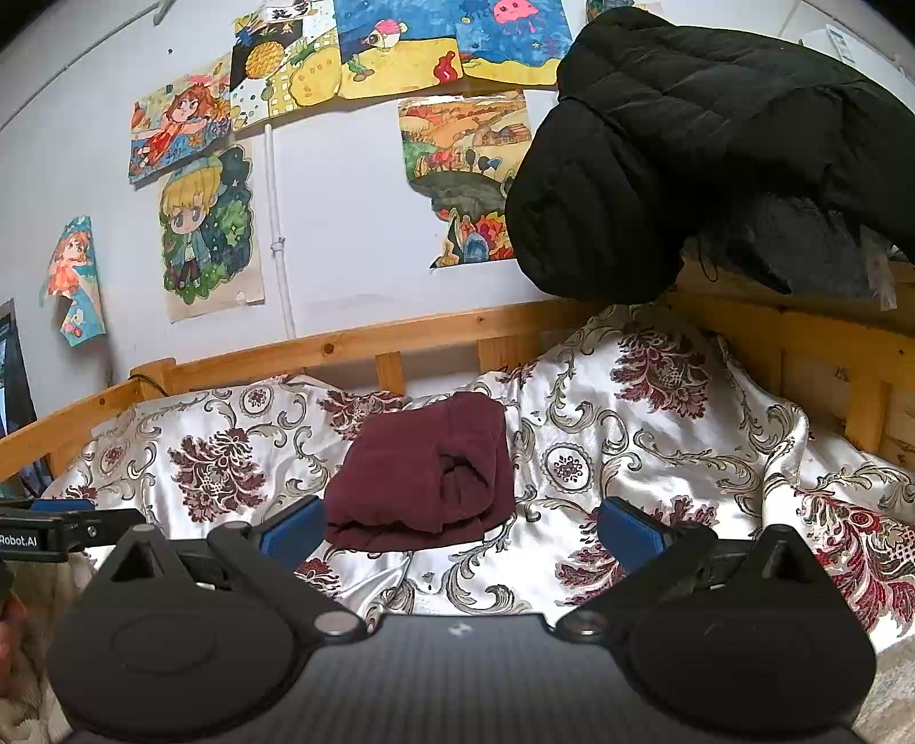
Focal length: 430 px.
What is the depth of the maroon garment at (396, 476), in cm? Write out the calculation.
Physical span ≈ 22.4 cm
Opposite edges: (326, 487), (510, 460)
Apparent span = √((510 − 326)² + (487 − 460)²) = 186 px
Depth = focal length × physical span / apparent span = 430 × 22.4 / 186 = 51.8 cm
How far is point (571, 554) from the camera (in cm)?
38.3
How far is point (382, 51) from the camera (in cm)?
65.3
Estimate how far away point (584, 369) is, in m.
0.65
